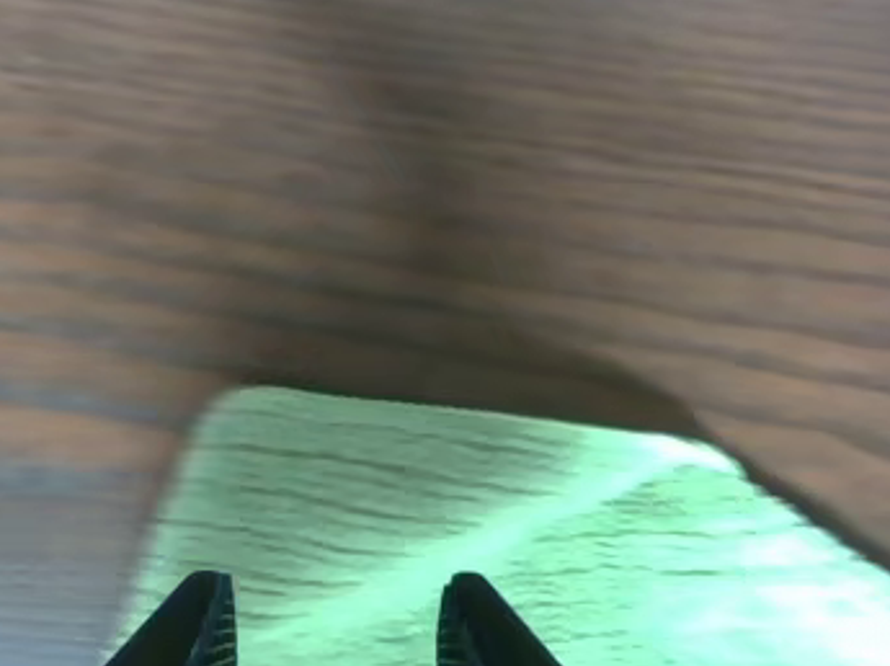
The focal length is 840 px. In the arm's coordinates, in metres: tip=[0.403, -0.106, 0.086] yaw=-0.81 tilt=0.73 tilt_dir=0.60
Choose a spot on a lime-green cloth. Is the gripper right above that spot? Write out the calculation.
Lime-green cloth: at (762, 654)
Where the gripper would land: (262, 580)
Offset right in the picture ≈ 0.115 m
Offset up in the picture ≈ -0.016 m
Picture right, in the arm's axes = (cos(yaw), sin(yaw)) = (cos(-0.81), sin(-0.81)) = (0.689, -0.724)
Picture up, in the arm's axes = (-sin(yaw), cos(yaw)) = (0.724, 0.689)
Move = offset right * picture right + offset up * picture up = 0.115 * (0.689, -0.724) + (-0.016) * (0.724, 0.689) = (0.068, -0.094) m
New position = tip + move = (0.403, -0.106) + (0.068, -0.094) = (0.471, -0.200) m
Length of the move = sqrt(0.068^2 + (-0.094)^2) = 0.116 m
Lined up (within 0.02 m)? 0.116 >= 0.02, so no
